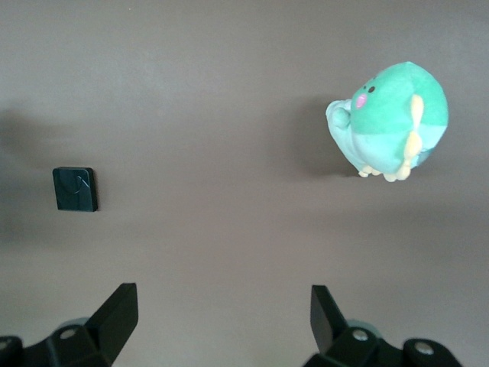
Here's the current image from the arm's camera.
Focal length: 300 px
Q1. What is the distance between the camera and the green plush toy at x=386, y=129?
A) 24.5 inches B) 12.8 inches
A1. B

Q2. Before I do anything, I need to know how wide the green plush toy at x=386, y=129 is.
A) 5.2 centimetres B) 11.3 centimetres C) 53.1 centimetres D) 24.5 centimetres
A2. B

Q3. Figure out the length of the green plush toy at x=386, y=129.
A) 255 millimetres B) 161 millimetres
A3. B

